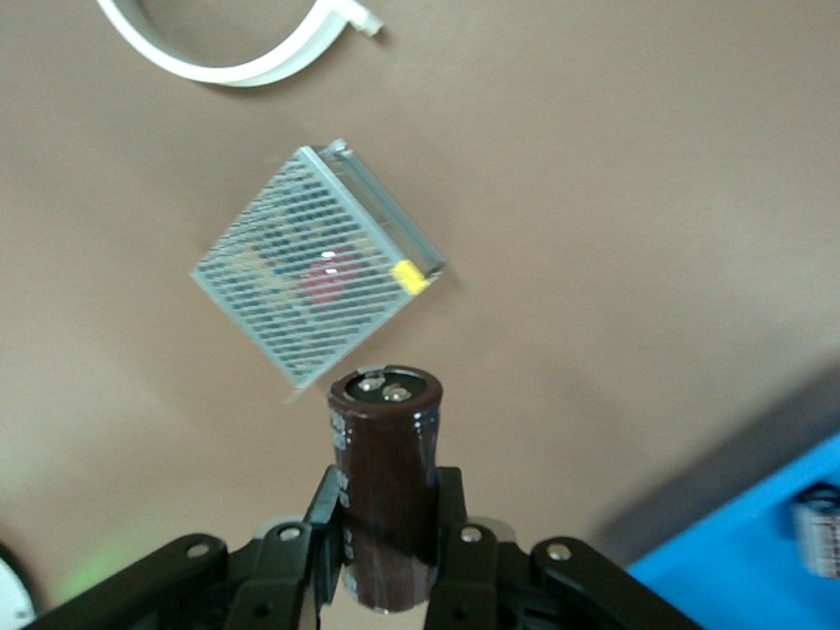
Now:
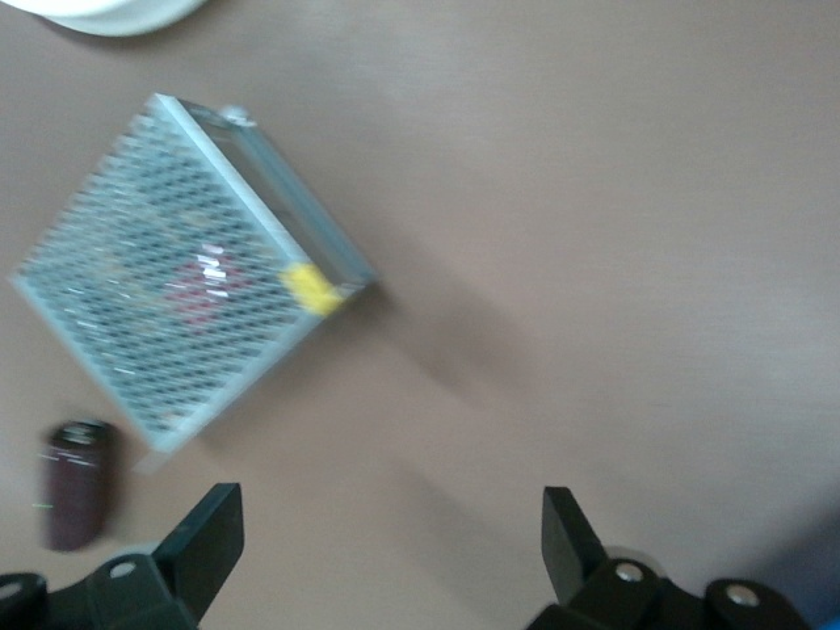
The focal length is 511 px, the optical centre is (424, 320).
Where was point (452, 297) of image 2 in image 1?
[499, 275]
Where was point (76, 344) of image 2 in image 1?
[235, 316]
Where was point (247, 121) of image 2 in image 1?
[347, 150]
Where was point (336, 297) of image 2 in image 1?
[426, 282]
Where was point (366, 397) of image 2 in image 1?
[437, 346]
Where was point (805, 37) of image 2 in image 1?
[748, 95]
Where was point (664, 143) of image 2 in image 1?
[651, 167]
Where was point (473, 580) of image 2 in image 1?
[513, 471]
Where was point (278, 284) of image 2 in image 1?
[384, 274]
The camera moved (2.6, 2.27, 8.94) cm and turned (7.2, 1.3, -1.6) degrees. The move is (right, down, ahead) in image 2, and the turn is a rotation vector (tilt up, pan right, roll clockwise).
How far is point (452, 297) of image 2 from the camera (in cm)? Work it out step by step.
In image 1: (499, 275)
Lens distortion: small
With the camera's turn undone = (499, 275) rotated by (-7.2, -1.3, 1.6) degrees = (487, 341)
Parallax in y = 341 - 297 = 44 px
Pixels from centre = 341 - 320 = 21 px
Depth = (focal length * move down - pixels from centre * move ahead) / parallax = (511 * 2.27 - 21 * 8.94) / 44 = (1159.97 - 187.74) / 44 = 972.23 / 44 = 22.1 cm
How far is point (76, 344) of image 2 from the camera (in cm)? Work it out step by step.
In image 1: (235, 316)
Lens distortion: small
With the camera's turn undone = (235, 316) rotated by (-7.2, -1.3, 1.6) degrees = (220, 375)
Parallax in x = 220 - 76 = 144 px
Pixels from centre = 220 - 424 = -204 px
Depth = (focal length * move right - pixels from centre * move ahead) / parallax = (511 * 2.6 - (-204) * 8.94) / 144 = (1328.6 - (-1823.76)) / 144 = 3152.36 / 144 = 21.9 cm
